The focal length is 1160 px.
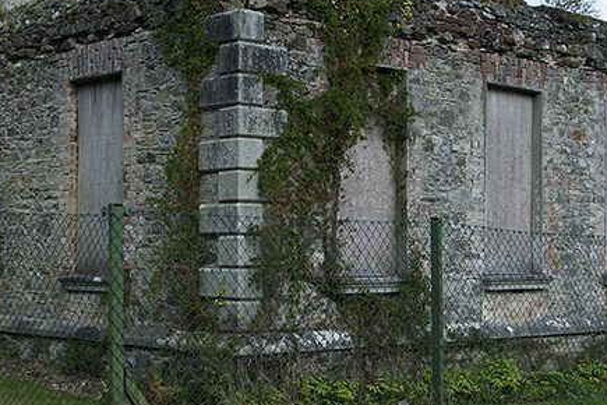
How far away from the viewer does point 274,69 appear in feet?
34.8

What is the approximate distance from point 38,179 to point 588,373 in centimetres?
641

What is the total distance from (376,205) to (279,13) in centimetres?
222

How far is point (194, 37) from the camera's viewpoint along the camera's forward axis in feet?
35.2

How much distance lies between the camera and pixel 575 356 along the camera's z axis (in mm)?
13532

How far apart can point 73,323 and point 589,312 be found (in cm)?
606

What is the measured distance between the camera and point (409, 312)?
11.5 m

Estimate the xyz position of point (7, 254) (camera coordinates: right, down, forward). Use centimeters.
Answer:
(-335, 60, 1299)

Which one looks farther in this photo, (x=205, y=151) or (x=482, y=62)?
(x=482, y=62)

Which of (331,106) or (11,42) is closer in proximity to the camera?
(331,106)

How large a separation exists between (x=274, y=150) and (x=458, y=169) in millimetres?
2707

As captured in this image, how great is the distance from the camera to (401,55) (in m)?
11.8

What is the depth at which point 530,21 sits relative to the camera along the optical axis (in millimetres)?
13377

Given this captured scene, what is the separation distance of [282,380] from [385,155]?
2.68 m

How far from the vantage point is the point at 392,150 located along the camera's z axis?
11.8 metres

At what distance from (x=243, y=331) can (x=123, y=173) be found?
7.84 feet

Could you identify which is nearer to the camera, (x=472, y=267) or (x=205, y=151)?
(x=205, y=151)

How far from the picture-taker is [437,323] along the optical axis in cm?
785

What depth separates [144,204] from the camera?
36.8 ft

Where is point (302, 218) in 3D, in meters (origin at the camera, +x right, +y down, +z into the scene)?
(-0.02, 0.15, 10.71)

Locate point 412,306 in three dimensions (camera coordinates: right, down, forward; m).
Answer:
(1.05, 1.01, 11.56)
